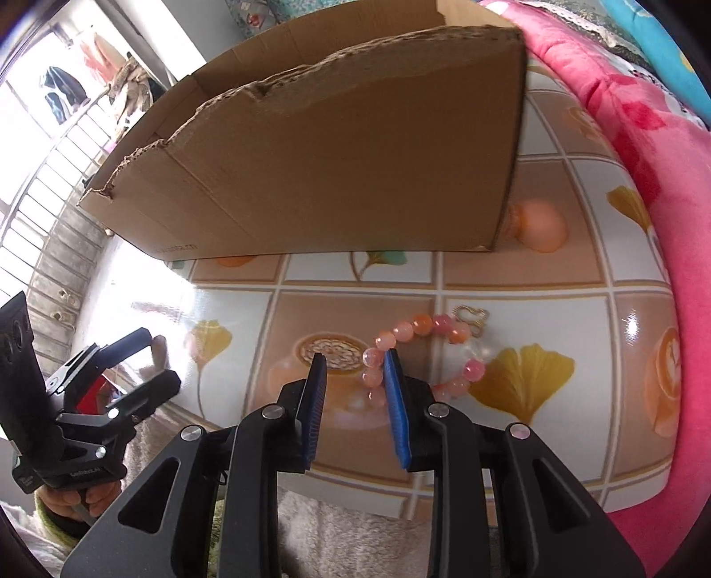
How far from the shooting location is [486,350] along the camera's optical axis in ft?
0.379

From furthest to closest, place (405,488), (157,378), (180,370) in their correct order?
(180,370), (157,378), (405,488)

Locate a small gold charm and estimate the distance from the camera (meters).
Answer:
(473,318), 0.124 meters

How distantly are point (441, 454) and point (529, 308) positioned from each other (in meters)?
0.086

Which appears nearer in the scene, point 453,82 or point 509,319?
point 453,82

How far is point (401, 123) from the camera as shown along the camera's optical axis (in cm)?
7.2

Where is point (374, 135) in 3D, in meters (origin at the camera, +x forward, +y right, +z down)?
(0.078, 0.007, -0.051)

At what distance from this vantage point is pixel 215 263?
0.648ft

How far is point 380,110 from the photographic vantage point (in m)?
0.068

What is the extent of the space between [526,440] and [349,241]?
12.5 cm

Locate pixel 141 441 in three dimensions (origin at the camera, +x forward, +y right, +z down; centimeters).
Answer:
(18.2, -21.5, 15.0)

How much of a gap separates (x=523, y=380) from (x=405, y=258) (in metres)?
0.090

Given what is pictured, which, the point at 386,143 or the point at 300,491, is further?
the point at 300,491

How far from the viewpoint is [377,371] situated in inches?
5.07

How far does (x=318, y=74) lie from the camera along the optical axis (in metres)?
0.058

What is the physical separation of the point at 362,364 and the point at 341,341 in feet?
0.056

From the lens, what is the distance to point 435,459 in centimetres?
6.7

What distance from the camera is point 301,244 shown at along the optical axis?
6.25 inches
